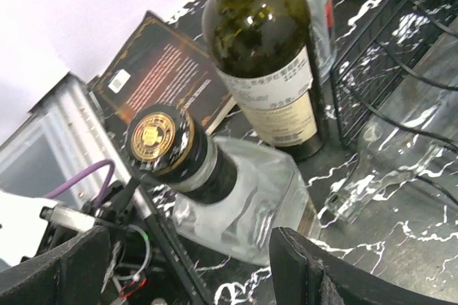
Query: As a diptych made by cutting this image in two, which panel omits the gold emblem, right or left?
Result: Right.
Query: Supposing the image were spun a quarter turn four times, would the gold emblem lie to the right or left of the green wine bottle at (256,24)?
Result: Left.
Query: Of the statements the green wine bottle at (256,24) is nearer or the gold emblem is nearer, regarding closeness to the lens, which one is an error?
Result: The green wine bottle is nearer.
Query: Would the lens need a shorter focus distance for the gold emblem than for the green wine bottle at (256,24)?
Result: Yes.
